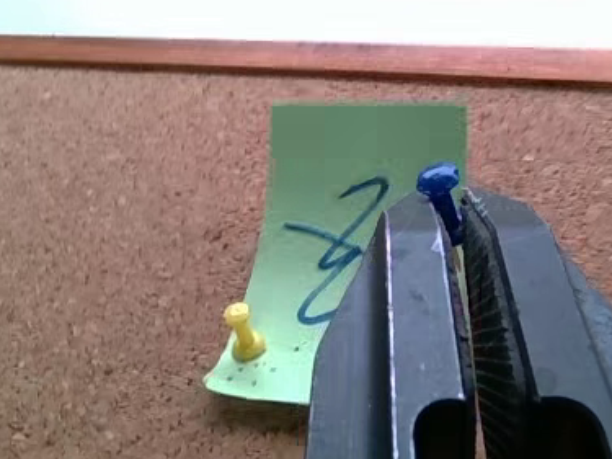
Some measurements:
### From this vantage point, how far off is the yellow pin at (242, 332)?
0.145 m

### Hey, which is nearer the camera, the spot at (353, 126) or the blue pushpin at (441, 185)?
The blue pushpin at (441, 185)

### Out of the spot at (35, 43) and the spot at (248, 417), which is closer in?
The spot at (248, 417)

### What distance separates the spot at (438, 374) from the camera?
0.061 m

